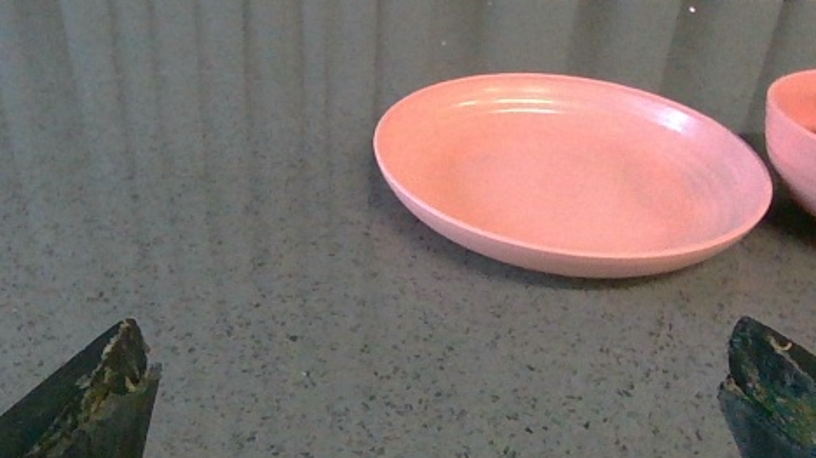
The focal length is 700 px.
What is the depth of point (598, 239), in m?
0.327
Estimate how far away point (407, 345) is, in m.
0.268
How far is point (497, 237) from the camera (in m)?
0.285
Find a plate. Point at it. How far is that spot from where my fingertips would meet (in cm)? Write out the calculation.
Where the fingertips would meet: pixel (422, 329), depth ≈ 10.2 cm
Plate: pixel (572, 175), depth ≈ 37.9 cm
Ahead = object depth - fingertip depth = 37.9 - 10.2 = 27.7 cm
Right of the fingertips ≈ 10.6 cm
Down from the fingertips ≈ -2.5 cm
Straight-line distance = sqrt(ahead^2 + right^2 + down^2) = sqrt(27.7^2 + 10.6^2 + (-2.5)^2) = 29.8 cm
